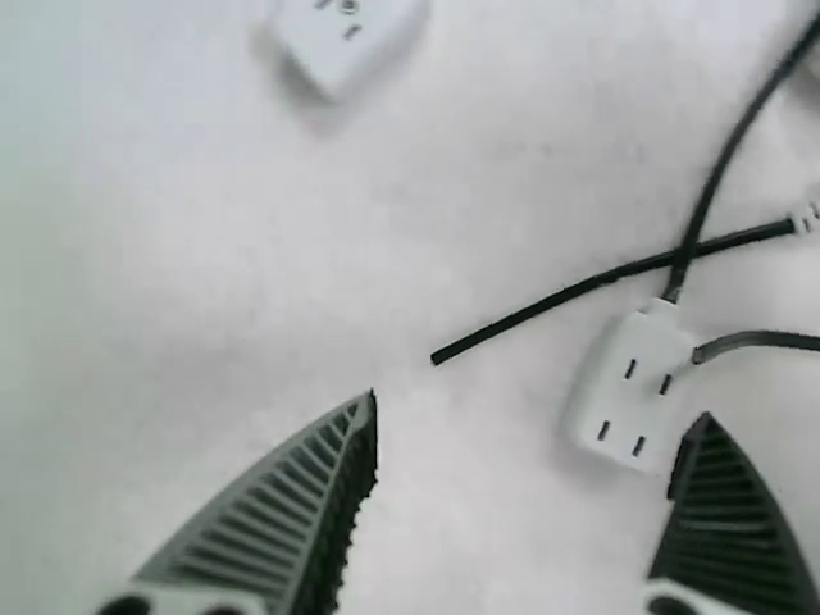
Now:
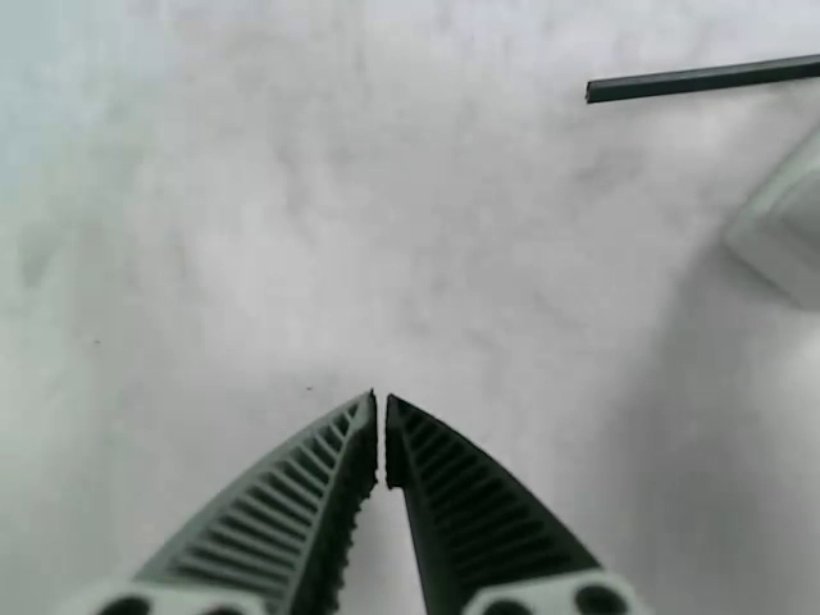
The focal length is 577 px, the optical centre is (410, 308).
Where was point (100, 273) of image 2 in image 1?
[143, 554]
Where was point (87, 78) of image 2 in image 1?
[67, 423]
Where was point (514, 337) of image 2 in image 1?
[424, 512]
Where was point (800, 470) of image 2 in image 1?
[610, 539]
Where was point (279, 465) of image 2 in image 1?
on the gripper
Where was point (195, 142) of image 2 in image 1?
[166, 447]
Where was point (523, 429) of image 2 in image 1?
[448, 566]
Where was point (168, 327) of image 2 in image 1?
hidden
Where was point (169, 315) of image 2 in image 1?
hidden
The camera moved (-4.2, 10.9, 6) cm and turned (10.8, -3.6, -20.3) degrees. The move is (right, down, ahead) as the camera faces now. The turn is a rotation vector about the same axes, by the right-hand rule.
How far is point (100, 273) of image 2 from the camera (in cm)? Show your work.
In image 1: (143, 554)
Lens distortion: small
Without the rotation = (143, 554) rotated by (-10.8, 3.6, 20.3) degrees = (73, 569)
Shift in y = 569 - 273 = 296 px
Pixels from centre = 569 - 308 = 261 px
Depth = (focal length * move down - pixels from centre * move ahead) / shift = (577 * 10.9 - 261 * 6) / 296 = (6289.3 - 1566) / 296 = 4723.3 / 296 = 16.0 cm
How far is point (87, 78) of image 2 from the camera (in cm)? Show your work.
In image 1: (67, 423)
Lens distortion: small
Without the rotation = (67, 423) rotated by (-10.8, 3.6, 20.3) degrees = (66, 410)
Shift in y = 410 - 78 = 332 px
Pixels from centre = 410 - 308 = 102 px
Depth = (focal length * move down - pixels from centre * move ahead) / shift = (577 * 10.9 - 102 * 6) / 332 = (6289.3 - 612) / 332 = 5677.3 / 332 = 17.1 cm
